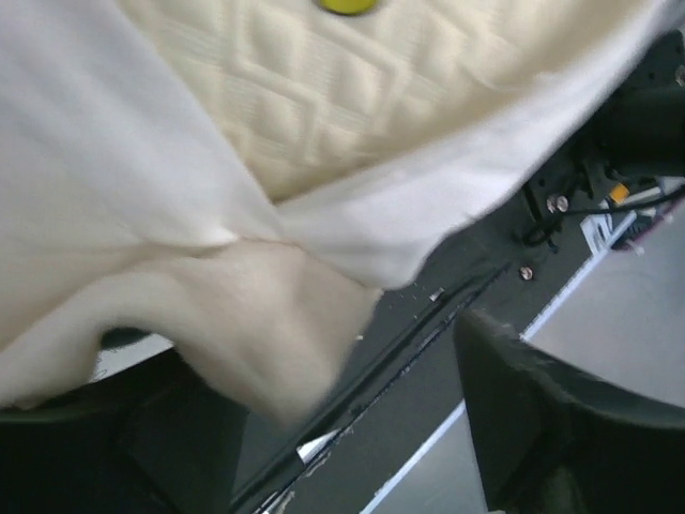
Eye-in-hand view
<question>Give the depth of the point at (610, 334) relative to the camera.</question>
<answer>392 millimetres, roughly.</answer>
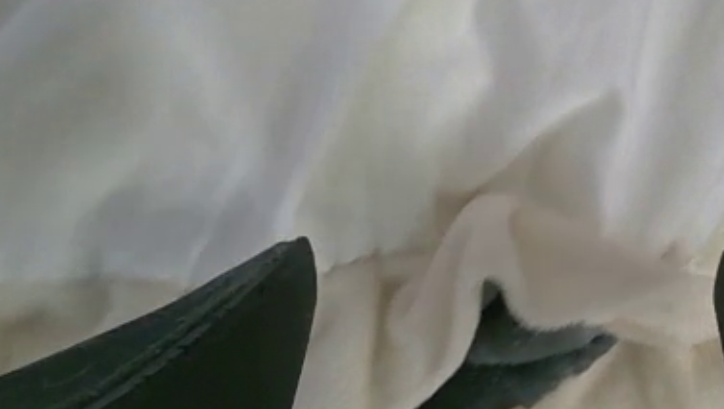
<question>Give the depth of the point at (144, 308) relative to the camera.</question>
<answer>175 millimetres, roughly.</answer>
